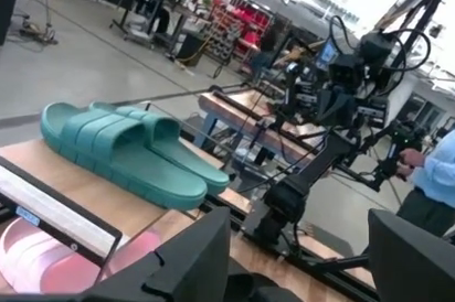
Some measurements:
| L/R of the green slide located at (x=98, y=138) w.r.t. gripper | Left. |
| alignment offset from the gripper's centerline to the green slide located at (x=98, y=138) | Left by 0.24 m, then down by 0.07 m. |
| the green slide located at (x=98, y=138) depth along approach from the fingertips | 0.35 m. |
